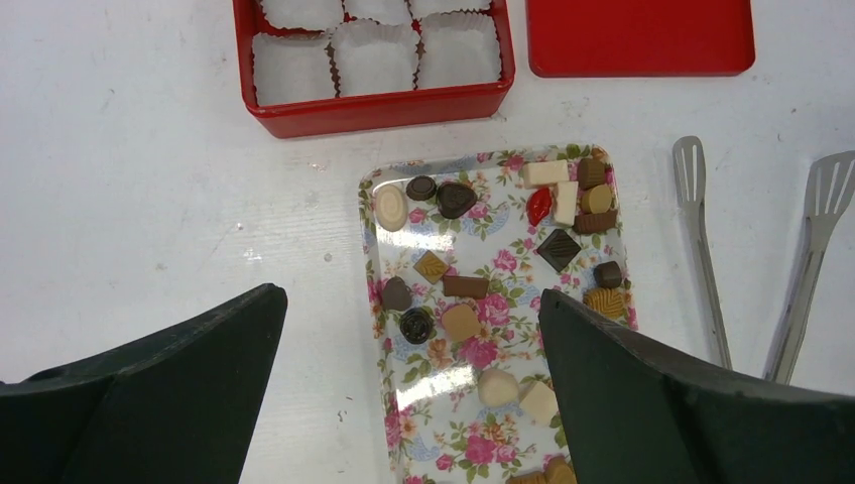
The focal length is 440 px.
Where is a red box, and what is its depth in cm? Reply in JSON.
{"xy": [340, 115], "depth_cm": 32.9}
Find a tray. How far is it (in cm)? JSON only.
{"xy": [458, 443], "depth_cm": 35.7}
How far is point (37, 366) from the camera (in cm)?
34.9
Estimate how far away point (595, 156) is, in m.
0.37
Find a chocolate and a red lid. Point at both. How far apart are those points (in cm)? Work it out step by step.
Chocolate: at (455, 196), depth ≈ 35.4 cm
Red lid: at (595, 37), depth ≈ 38.2 cm
Offset across the image ≈ 19.1 cm
Depth offset = 38.2 - 35.4 = 2.8 cm
Straight-line distance = sqrt(offset across the image^2 + depth offset^2) = sqrt(19.1^2 + 2.8^2) = 19.3 cm
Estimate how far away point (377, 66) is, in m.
0.36
